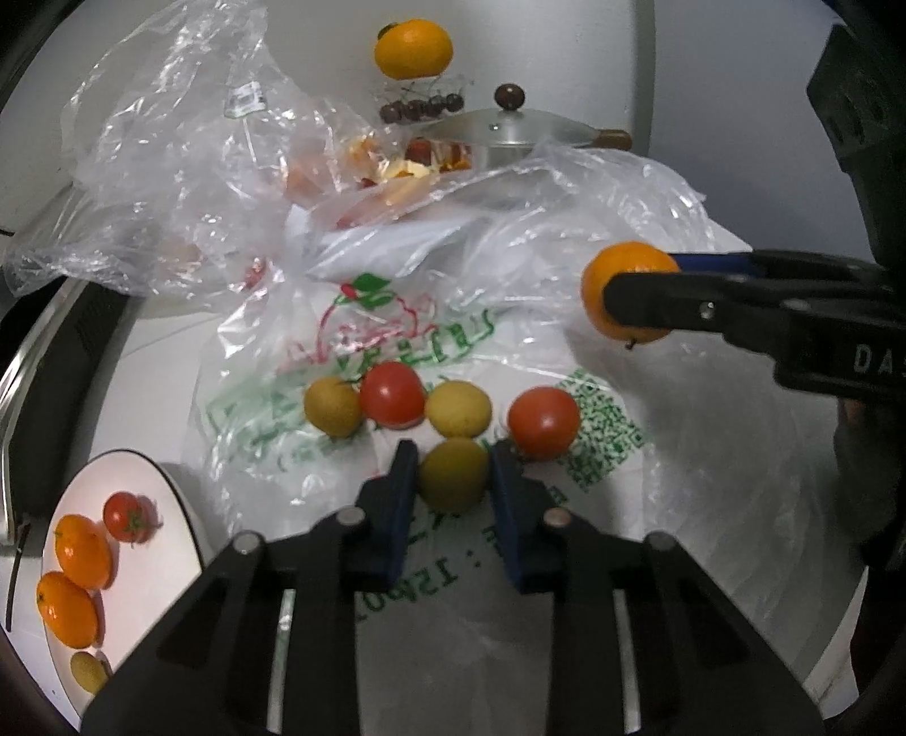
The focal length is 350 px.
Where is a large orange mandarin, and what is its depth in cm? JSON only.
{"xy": [630, 256], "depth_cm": 11.3}
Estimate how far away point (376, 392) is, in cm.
13.7
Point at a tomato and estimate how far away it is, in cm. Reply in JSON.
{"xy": [391, 392], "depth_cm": 13.7}
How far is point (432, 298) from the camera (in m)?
0.162
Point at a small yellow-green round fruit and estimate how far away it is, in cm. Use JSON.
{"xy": [454, 469], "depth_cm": 11.2}
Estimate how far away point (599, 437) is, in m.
0.137
